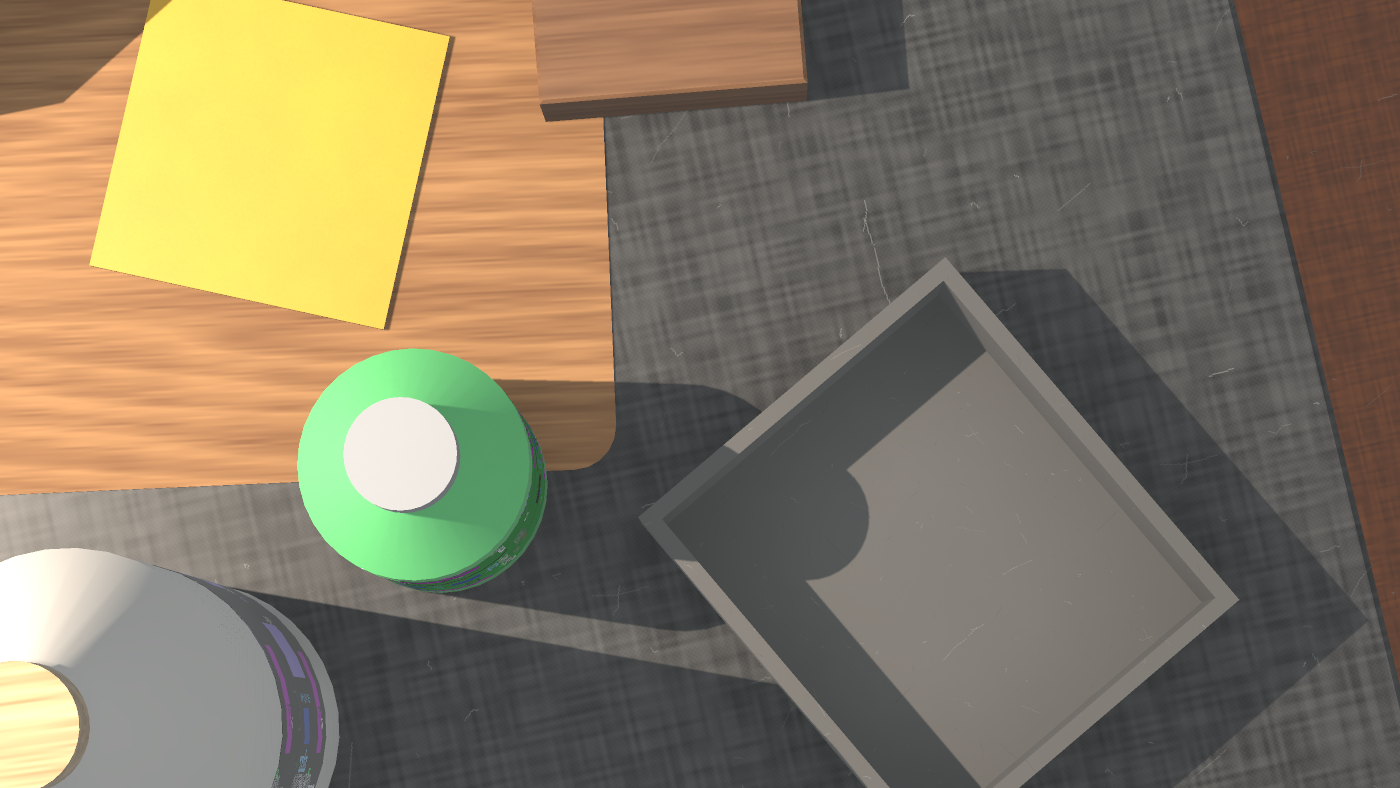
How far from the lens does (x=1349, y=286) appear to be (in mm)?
2100

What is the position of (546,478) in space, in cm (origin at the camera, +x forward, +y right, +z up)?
(132.0, -4.5, -2.5)

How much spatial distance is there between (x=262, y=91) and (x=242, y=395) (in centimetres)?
9.1

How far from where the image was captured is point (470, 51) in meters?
1.335

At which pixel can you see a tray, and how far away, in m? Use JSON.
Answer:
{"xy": [937, 551], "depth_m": 1.319}

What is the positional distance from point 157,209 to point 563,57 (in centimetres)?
13.3

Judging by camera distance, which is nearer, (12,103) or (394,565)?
(394,565)

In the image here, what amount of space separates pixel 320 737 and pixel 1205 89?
0.326 meters

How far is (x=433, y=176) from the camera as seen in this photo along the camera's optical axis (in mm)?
1332

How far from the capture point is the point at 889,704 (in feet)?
4.316

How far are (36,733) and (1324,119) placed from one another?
1.200 m

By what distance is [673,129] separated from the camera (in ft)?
4.373

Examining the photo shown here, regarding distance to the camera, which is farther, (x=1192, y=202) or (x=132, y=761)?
(x=1192, y=202)

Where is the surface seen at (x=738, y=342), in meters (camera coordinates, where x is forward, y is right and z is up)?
(1.328, 0.011, 0.015)

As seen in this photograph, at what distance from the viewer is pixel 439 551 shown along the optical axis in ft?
3.982

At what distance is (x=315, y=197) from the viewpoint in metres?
1.330

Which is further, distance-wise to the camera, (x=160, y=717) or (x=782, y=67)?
(x=782, y=67)

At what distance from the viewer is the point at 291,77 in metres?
1.332
